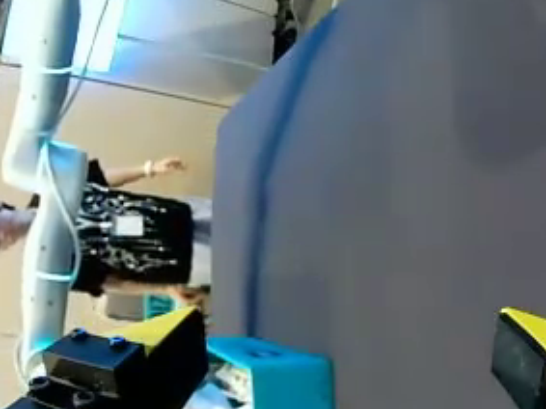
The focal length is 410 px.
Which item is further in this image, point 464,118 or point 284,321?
point 284,321

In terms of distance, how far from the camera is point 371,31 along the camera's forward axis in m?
0.603

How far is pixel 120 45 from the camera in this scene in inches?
87.87

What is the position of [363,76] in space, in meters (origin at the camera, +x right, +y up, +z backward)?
(0.141, 0.204, -0.614)

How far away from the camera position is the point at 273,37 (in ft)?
8.958

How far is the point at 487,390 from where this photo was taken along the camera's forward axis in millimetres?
357

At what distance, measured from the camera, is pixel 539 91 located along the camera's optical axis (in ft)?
1.084

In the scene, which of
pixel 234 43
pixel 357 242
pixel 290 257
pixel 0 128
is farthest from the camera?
pixel 234 43

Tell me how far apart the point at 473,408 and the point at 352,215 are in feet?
1.099

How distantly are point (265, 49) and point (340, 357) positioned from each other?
2.480m

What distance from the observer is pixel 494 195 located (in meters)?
0.378

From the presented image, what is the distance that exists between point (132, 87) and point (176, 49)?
1.268ft

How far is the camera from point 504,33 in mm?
369

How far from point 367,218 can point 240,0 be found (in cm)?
252.5

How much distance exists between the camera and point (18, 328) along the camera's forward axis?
206.9cm

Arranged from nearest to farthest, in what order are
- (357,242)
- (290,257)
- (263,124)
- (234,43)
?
1. (357,242)
2. (290,257)
3. (263,124)
4. (234,43)

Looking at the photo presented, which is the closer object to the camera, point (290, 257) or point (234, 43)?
point (290, 257)

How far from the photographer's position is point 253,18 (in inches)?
105.03

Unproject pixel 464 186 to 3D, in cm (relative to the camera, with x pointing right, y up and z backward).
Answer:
(21.1, 1.8, -41.8)

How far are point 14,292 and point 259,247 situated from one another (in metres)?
1.994

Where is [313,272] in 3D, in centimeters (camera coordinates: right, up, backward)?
(6.8, -11.9, -70.0)

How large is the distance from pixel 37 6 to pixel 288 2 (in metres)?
2.561

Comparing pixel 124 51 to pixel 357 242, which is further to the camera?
pixel 124 51
